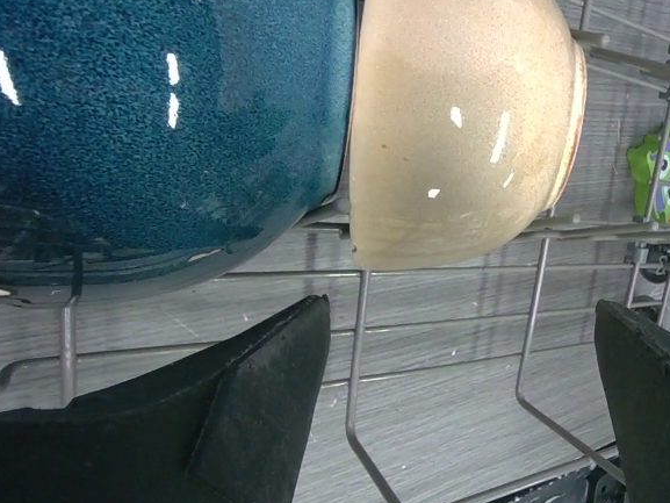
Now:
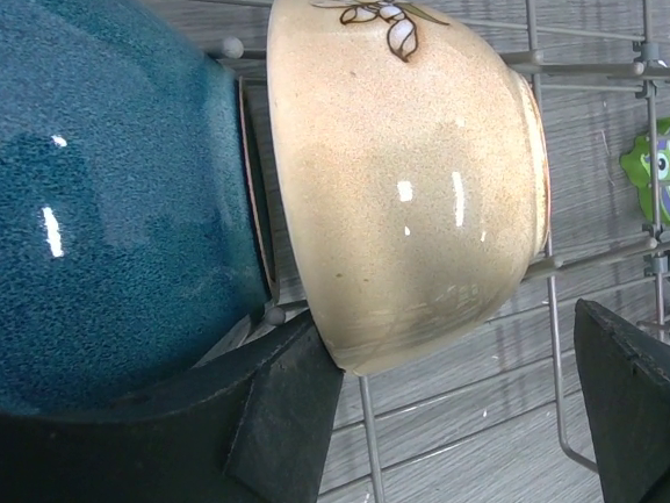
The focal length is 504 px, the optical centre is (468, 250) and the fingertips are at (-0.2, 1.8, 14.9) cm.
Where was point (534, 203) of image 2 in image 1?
[559, 161]
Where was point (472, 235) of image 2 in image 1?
[500, 173]
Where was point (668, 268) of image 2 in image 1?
[646, 260]
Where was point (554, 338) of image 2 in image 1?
[534, 299]
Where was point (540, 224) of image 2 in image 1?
[558, 182]
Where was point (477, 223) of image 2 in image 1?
[508, 164]
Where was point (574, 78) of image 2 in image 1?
[609, 63]
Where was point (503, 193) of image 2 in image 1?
[537, 144]
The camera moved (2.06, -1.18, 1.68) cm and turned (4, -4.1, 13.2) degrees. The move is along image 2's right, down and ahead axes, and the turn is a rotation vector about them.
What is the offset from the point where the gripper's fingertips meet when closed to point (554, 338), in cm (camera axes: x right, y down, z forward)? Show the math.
Match in image 1: (534, 299)
Lens distortion: small
Corrected for the turn = (534, 299) rotated by (-4, 4.1, -13.2) degrees = (585, 314)
Parallax in x = 585 - 554 = 31 px
Pixels from centre = 585 - 468 = 117 px
Depth = (focal length * move right - pixels from centre * move ahead) / parallax = (504 * 2.06 - 117 * 1.68) / 31 = (1038.24 - 196.56) / 31 = 841.68 / 31 = 27.2 cm
Right of the camera = (x - centre x) * depth / focal length = (554 - 468) * 27.2 / 504 = 4.6 cm
Down from the camera = (y - centre y) * depth / focal length = (338 - 250) * 27.2 / 504 = 4.7 cm
Offset = (right, down, depth) - fingertips = (4.6, 4.7, 27.2) - (-0.2, 1.8, 14.9) = (4.8, 2.9, 12.3) cm
Is that point where the fingertips would close? no
